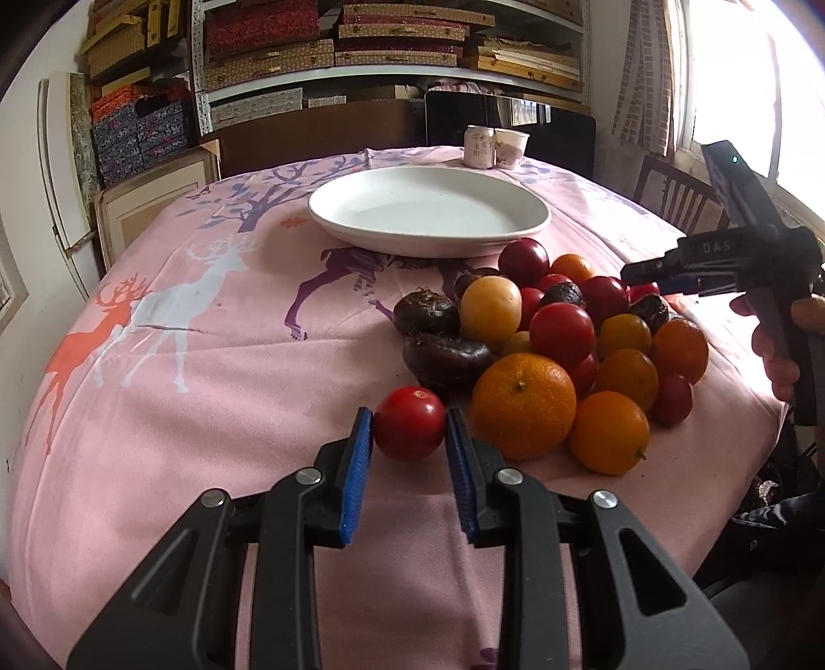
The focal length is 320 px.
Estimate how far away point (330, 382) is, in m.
0.17
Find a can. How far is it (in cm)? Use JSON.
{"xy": [478, 147], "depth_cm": 54.2}
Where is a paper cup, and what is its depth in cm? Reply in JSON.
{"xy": [511, 148], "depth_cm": 53.9}
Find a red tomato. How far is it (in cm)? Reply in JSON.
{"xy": [410, 423], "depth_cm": 11.0}
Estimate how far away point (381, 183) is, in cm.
38.8
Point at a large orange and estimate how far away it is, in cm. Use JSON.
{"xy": [524, 405], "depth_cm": 11.2}
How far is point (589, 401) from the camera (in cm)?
11.9
